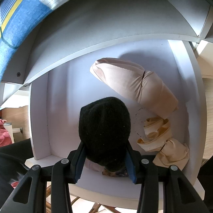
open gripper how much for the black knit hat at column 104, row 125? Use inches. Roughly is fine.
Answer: That'd be about 2 in.
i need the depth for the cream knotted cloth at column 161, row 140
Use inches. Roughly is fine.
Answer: 6 in.
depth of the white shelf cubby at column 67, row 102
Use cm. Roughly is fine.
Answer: Somewhere near 28 cm.
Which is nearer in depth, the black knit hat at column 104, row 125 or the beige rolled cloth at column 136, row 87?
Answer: The black knit hat, I think.
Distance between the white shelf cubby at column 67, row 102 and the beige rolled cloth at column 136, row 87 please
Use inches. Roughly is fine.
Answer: About 8 in apart.
